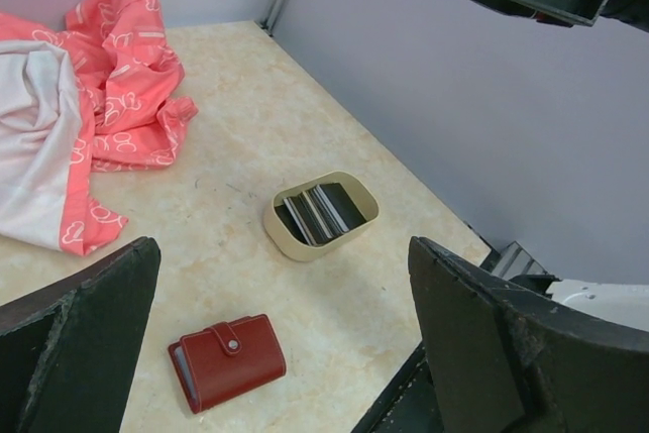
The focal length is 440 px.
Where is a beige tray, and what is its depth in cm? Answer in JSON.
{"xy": [297, 250], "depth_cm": 57.8}
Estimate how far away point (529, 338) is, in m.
0.077
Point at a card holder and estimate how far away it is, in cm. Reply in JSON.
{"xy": [225, 357], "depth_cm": 44.6}
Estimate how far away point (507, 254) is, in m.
0.807
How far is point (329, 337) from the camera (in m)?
0.544
